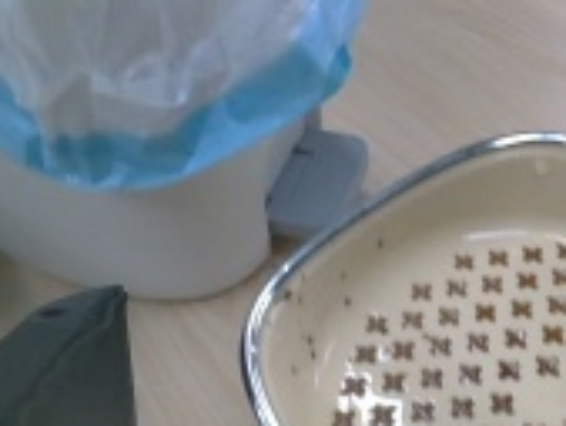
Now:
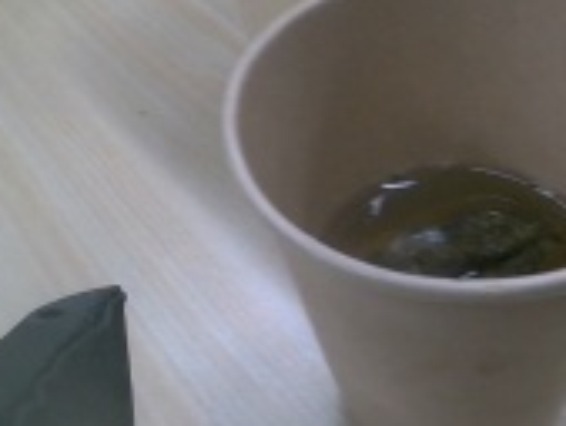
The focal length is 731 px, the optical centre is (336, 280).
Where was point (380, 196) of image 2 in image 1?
out of view
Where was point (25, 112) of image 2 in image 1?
out of view
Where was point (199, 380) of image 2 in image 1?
out of view
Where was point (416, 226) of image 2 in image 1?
out of view
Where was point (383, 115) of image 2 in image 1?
out of view
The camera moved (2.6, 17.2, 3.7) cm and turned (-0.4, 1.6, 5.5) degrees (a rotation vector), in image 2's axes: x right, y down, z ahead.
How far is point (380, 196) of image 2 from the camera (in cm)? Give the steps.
Same point in image 1: out of view, so can't triangulate
Depth by eye ≈ 15.6 cm
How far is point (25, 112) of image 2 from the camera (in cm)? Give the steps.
Same point in image 1: out of view, so can't triangulate
Depth by eye ≈ 25.2 cm
